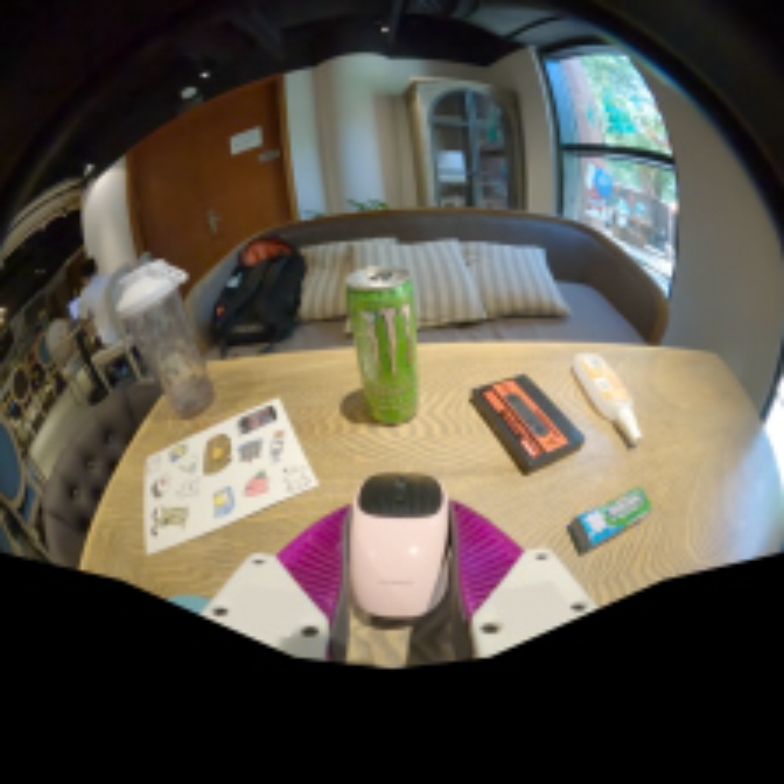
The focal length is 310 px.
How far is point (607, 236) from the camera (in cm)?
97.4
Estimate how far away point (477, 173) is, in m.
1.869
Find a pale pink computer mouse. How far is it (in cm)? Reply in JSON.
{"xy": [397, 537], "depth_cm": 12.3}
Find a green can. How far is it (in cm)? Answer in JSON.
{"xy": [383, 316], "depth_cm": 24.4}
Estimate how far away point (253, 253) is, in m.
1.193
